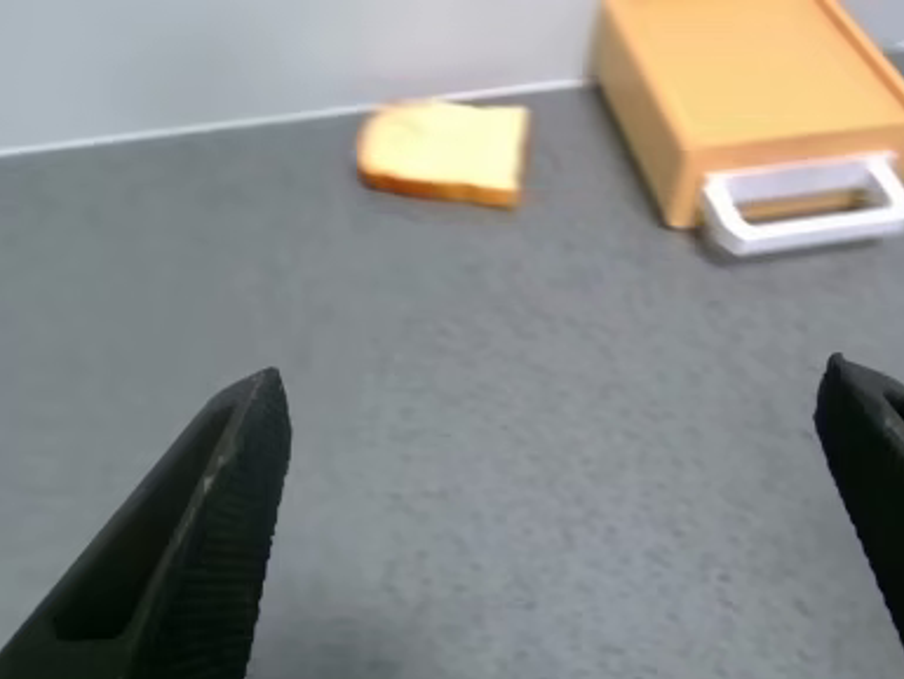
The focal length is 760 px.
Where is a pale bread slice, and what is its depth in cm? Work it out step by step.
Position in the image: (442, 149)
Edges: (357, 147), (521, 157)
Apparent span = √((521 - 357)² + (157 - 147)²) = 164 px
Real span ≈ 13.1 cm
Depth = focal length · real span / apparent span = 760 · 13.1 / 164 = 60.7 cm
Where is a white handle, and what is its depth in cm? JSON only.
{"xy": [860, 172], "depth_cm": 56.6}
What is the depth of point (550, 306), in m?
0.543
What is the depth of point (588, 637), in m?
0.412
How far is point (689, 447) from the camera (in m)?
0.480
